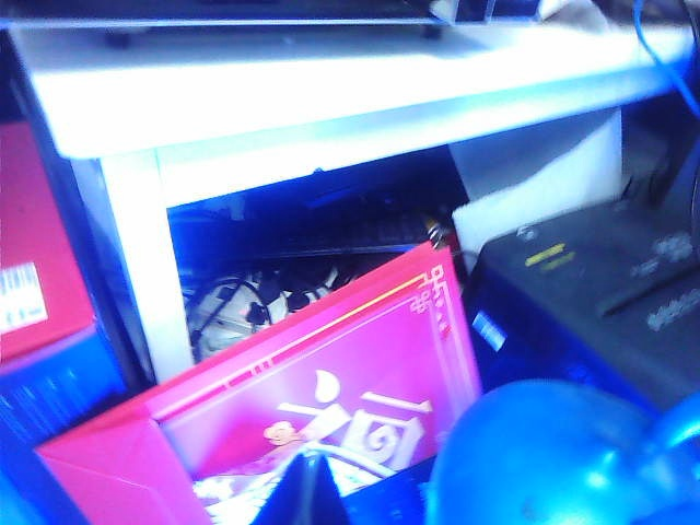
In camera coordinates, the pink box seen at (328, 404) has a depth of 0.540 m.
In camera coordinates, the point at (461, 393) has a depth of 0.657 m.
In camera coordinates, the point at (408, 213) has a depth of 0.834 m.
In camera coordinates, the point at (366, 205) has a depth of 0.845 m.
In camera coordinates, the point at (111, 103) has a depth of 0.327 m.
